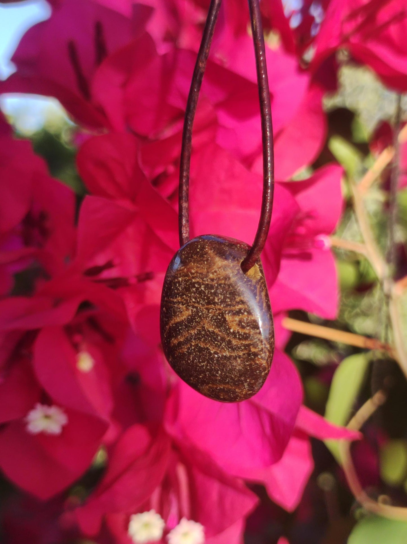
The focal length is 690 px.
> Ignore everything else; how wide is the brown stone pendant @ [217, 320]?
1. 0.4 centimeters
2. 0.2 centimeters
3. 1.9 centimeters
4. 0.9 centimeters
3
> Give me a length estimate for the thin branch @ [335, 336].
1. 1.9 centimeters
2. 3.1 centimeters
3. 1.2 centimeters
2
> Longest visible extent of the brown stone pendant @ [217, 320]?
2.9 centimeters
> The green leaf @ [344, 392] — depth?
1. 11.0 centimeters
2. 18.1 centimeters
2
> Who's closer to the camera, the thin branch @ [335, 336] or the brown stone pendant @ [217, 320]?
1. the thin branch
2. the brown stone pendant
2
